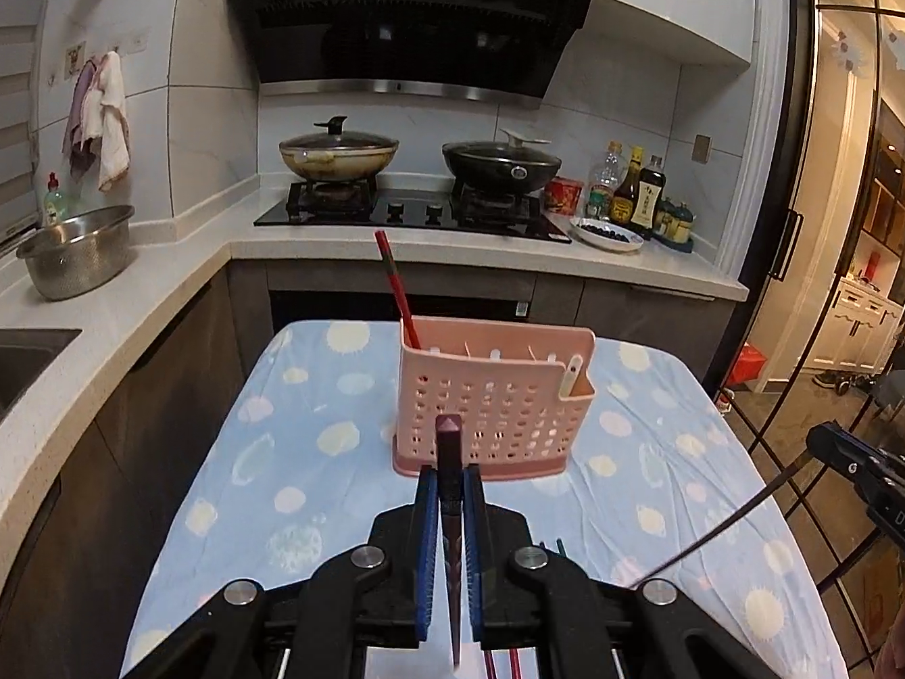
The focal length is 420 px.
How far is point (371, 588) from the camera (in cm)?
7.0
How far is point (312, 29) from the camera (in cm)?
82.4
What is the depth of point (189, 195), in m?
0.770
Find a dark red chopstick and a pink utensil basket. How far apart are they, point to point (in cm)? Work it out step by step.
Dark red chopstick: pixel (379, 235), depth ≈ 33.0 cm
Pink utensil basket: pixel (499, 376), depth ≈ 33.8 cm
Offset in the image plane ≈ 15.3 cm
Depth offset = 33.8 - 33.0 = 0.8 cm
Total distance = √(offset in the image plane² + depth offset²) = √(15.3² + 0.8²) = 15.3 cm
